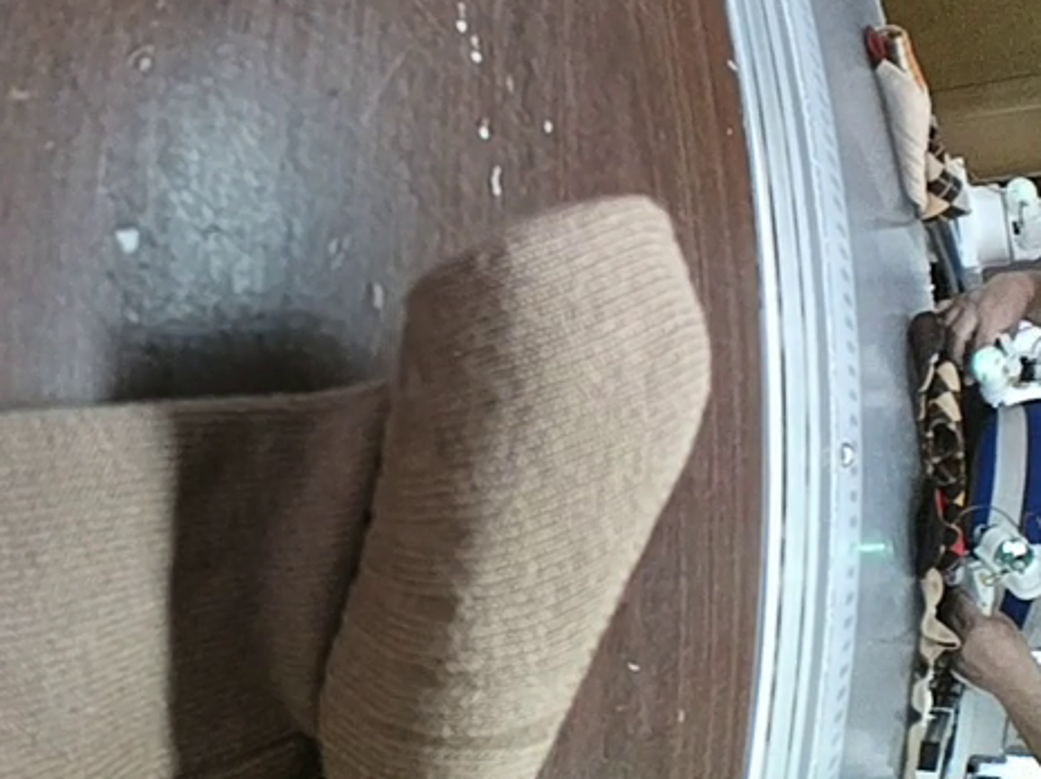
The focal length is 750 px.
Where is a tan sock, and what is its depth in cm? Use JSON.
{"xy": [527, 520], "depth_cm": 6.6}
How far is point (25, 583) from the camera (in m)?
0.07
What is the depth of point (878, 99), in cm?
48.4
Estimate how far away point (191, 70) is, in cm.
8.5
